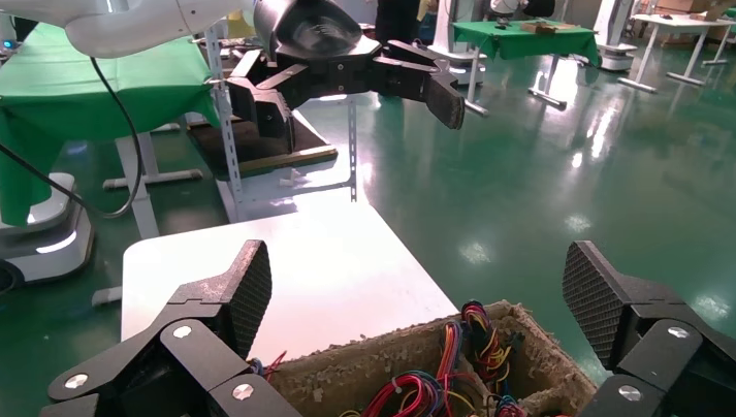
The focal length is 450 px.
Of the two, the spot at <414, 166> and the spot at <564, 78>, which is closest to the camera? The spot at <414, 166>
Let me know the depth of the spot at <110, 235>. 2.24 m
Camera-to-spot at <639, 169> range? 2.82 m
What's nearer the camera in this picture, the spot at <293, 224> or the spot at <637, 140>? The spot at <293, 224>
